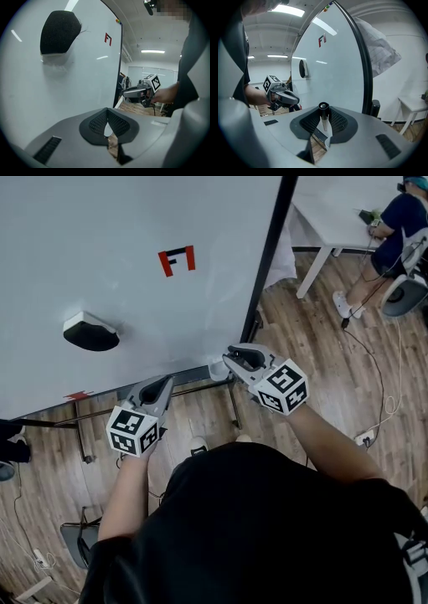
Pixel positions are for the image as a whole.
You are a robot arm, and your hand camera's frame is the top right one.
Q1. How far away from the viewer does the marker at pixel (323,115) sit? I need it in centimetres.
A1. approximately 9.6 centimetres

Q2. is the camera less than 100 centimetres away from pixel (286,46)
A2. no

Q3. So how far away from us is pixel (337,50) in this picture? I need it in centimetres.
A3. approximately 14.2 centimetres

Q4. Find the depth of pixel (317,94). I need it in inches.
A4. approximately 9.7 inches

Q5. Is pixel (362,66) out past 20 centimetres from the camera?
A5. no

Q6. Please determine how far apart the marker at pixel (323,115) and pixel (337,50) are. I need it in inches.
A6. approximately 7.4 inches

